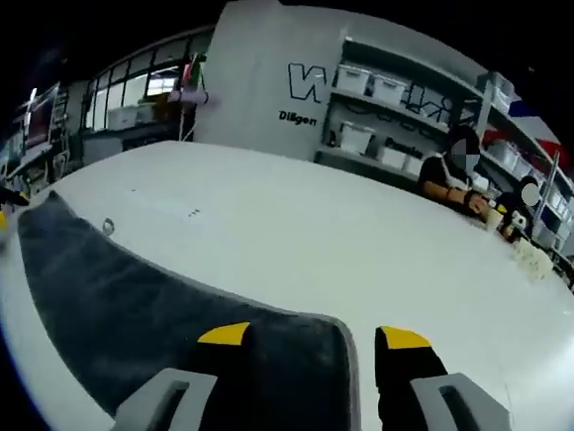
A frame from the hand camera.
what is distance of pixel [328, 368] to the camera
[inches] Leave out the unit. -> 4.8
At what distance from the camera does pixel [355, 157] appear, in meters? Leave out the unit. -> 1.778
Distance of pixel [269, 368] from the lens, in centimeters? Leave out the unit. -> 12.0
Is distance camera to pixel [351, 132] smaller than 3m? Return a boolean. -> True
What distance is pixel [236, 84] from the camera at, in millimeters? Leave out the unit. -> 2208
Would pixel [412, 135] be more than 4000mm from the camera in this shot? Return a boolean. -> False
